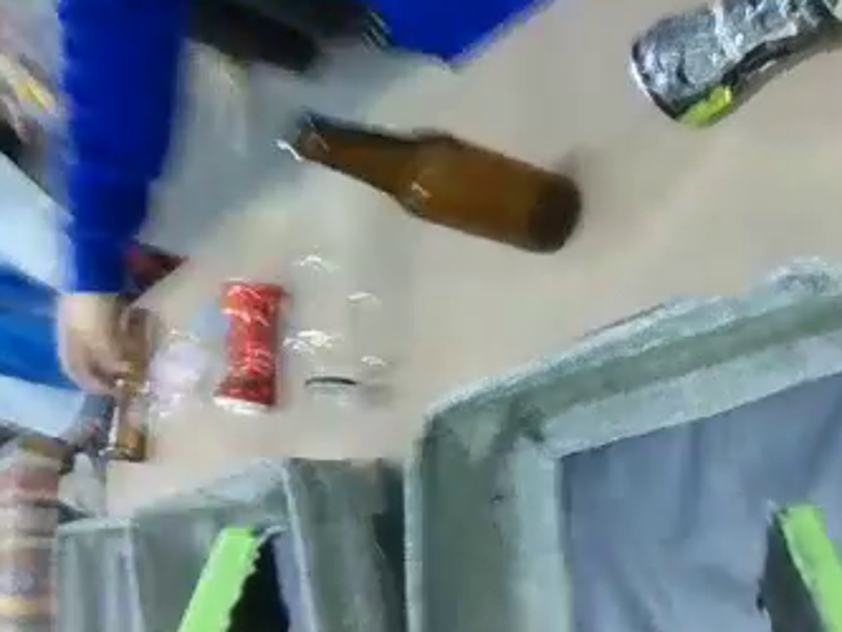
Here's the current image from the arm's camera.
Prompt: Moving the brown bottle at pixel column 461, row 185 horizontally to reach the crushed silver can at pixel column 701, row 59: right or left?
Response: Right.

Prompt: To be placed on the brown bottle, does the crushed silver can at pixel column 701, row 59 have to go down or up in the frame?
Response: Down.

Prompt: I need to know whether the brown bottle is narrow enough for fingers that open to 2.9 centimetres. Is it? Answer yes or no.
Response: No.

